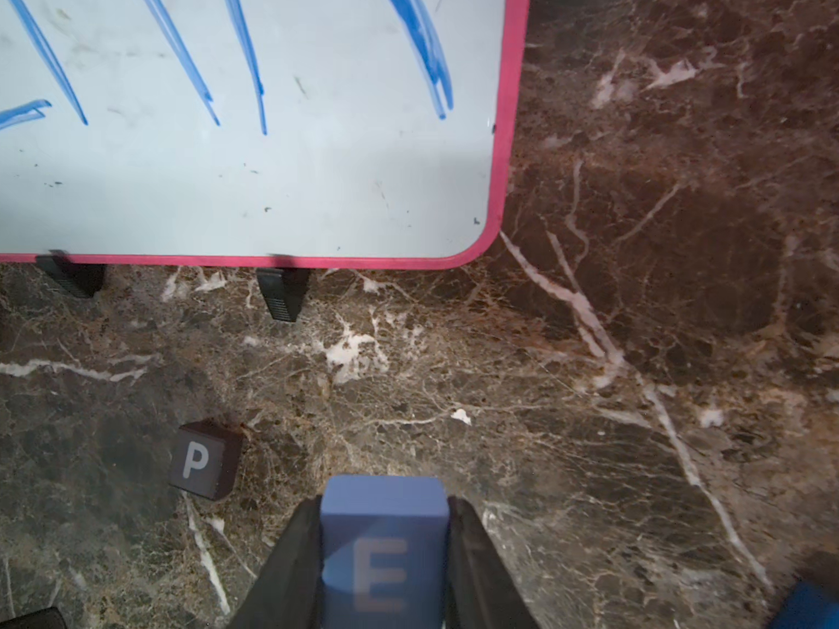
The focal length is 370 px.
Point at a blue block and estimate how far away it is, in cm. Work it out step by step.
Position in the image: (383, 516)
Edges: (323, 552), (446, 552)
Apparent span = 446 - 323 = 123 px
Actual span ≈ 2.7 cm
Depth = focal length · actual span / apparent span = 370 · 2.7 / 123 = 8.1 cm
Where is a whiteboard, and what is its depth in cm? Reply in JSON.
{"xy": [110, 117], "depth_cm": 13.9}
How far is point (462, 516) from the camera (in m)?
0.084
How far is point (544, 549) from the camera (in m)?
0.162
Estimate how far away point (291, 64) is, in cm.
11.5
